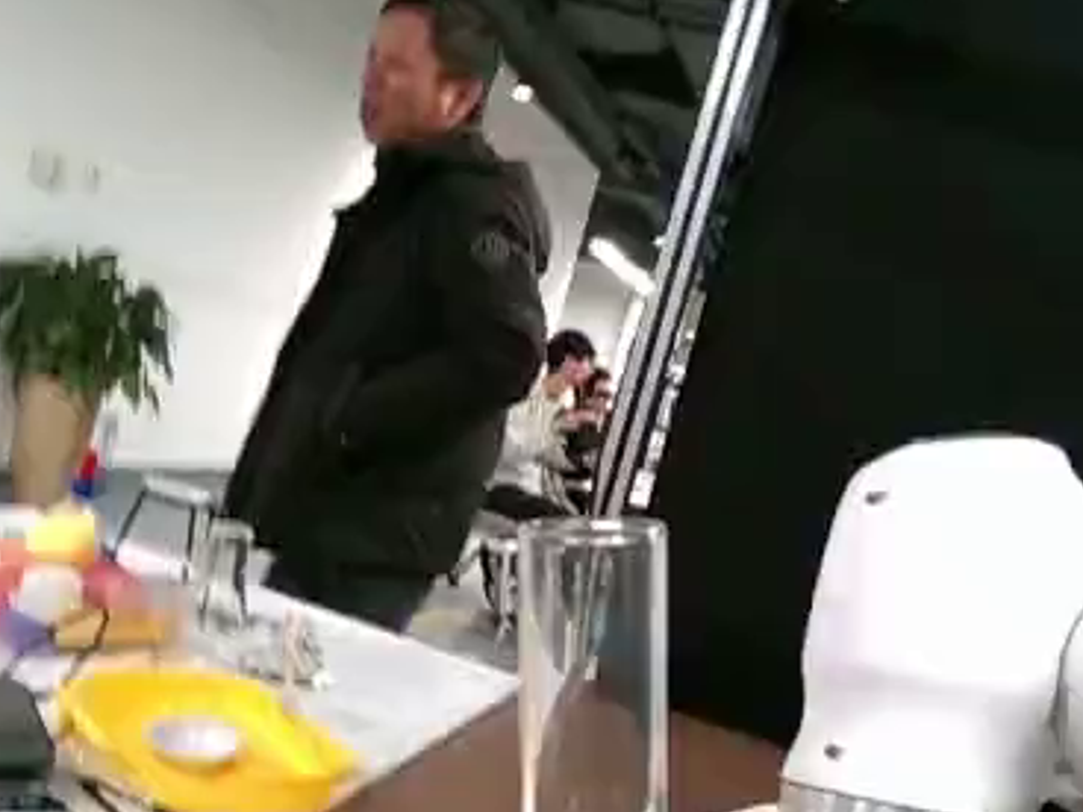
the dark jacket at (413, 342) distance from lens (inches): 59
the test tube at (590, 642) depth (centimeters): 15
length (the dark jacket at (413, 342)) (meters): 0.63
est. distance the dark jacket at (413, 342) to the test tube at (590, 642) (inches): 56
